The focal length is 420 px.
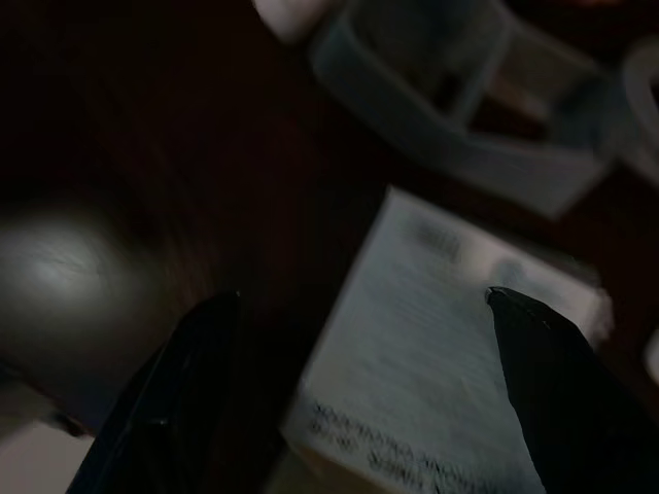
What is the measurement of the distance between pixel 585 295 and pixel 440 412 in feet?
0.198

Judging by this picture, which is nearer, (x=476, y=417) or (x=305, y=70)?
(x=476, y=417)

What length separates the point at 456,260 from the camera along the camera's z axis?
4.88 inches

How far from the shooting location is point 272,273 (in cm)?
12.6

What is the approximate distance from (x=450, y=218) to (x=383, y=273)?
0.096ft

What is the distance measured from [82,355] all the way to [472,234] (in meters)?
0.119

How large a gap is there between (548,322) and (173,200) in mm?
112

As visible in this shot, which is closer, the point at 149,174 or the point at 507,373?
the point at 507,373

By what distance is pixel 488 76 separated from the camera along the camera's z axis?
0.463ft

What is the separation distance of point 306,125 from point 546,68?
87mm

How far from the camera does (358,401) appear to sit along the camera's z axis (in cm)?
10.7

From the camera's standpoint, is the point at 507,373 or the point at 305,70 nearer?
the point at 507,373

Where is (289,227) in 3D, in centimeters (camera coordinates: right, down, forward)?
(-1.2, -0.4, 13.2)

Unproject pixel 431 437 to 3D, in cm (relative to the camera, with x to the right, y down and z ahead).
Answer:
(2.6, 4.9, 10.4)

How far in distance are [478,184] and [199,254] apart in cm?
9.4

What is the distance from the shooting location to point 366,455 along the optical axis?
10.2 cm

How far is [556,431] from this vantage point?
0.077 m

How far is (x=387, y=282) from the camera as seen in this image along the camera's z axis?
4.77 inches

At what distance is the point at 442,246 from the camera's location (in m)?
0.126

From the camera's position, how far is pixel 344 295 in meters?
0.121

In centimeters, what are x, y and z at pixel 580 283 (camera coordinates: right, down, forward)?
(7.8, 1.3, 12.8)
